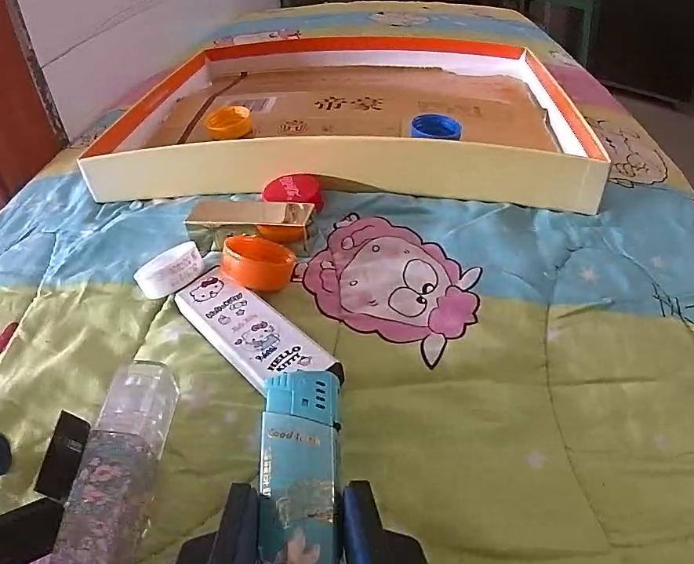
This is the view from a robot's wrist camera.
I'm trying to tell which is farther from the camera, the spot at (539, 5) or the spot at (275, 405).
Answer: spot at (539, 5)
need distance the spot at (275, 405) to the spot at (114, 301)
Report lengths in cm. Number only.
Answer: 11.8
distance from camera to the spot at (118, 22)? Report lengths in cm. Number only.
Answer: 45.1
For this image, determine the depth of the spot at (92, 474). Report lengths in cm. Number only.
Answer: 12.2
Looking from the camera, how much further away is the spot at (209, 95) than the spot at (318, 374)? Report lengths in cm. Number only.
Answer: 23.5
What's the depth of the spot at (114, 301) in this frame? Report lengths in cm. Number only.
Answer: 20.5
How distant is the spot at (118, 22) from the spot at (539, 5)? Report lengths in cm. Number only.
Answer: 215.9
